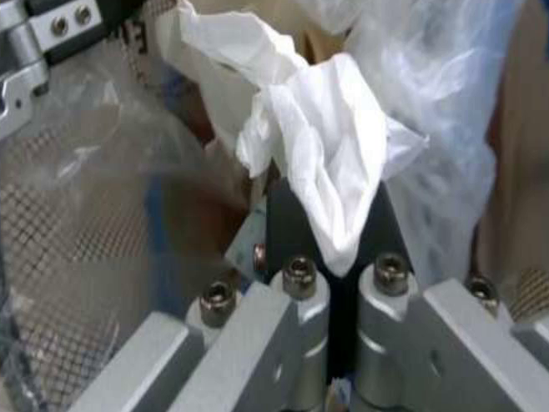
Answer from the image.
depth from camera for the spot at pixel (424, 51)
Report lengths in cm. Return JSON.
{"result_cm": 14.0}

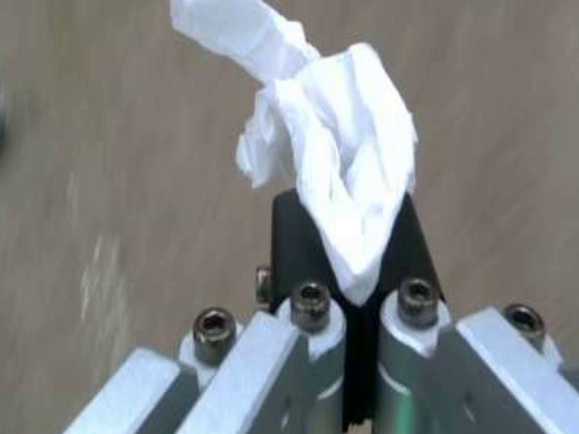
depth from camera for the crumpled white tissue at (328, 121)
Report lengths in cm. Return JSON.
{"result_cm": 12.1}

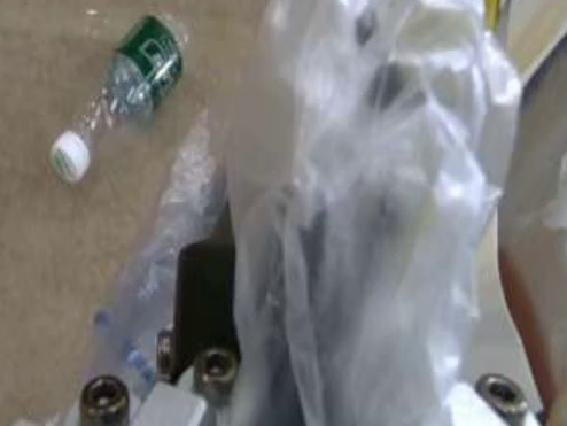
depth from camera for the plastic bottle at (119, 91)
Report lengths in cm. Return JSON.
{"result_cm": 51.8}

